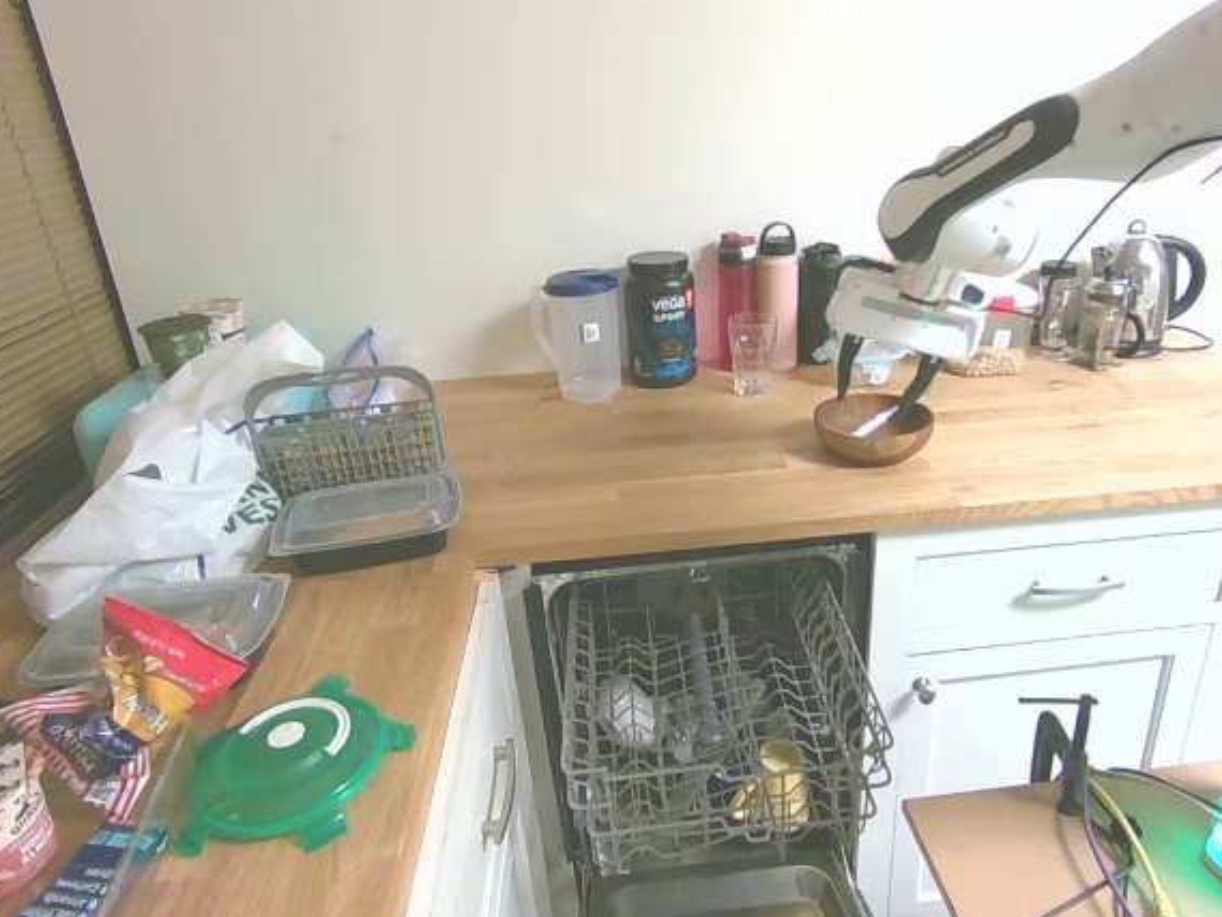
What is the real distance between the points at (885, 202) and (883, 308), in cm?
17.4
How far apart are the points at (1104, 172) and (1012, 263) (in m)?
0.178
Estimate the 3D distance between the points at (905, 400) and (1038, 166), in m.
0.414
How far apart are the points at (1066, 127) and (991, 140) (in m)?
0.078
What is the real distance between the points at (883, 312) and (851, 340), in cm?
5.4
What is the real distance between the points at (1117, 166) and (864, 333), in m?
0.381
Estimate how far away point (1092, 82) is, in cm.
77.1
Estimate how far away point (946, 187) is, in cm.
87.6
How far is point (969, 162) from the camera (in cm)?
85.2
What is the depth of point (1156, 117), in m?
0.720
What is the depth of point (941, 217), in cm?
88.8
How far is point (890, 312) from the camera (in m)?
1.089
